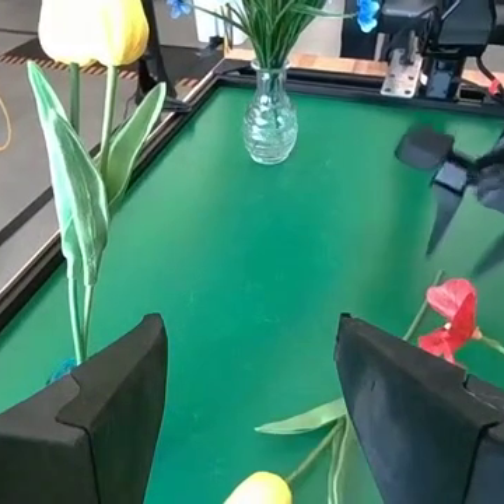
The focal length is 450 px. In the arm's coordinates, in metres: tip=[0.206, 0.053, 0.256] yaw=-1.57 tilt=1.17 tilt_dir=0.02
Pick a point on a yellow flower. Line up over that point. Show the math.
Yellow flower: pixel (91, 30)
Going straight down, the gripper lands: below the image
Error right in the image ~ -0.064 m
Error up in the image ~ 0.152 m
Image right, in the arm's axes = (cos(yaw), sin(yaw)) = (cos(-1.57), sin(-1.57)) = (0.001, -1.000)
Image up, in the arm's axes = (-sin(yaw), cos(yaw)) = (1.000, 0.001)
Move = error right * image right + error up * image up = -0.064 * (0.001, -1.000) + 0.152 * (1.000, 0.001) = (0.152, 0.064) m
Target = tip + move = (0.206, 0.053) + (0.152, 0.064) = (0.358, 0.117) m
Length of the move = sqrt(0.152**2 + 0.064**2) = 0.165 m
Lined up to begin with (within 0.02 m)? 0.165 >= 0.02, so no
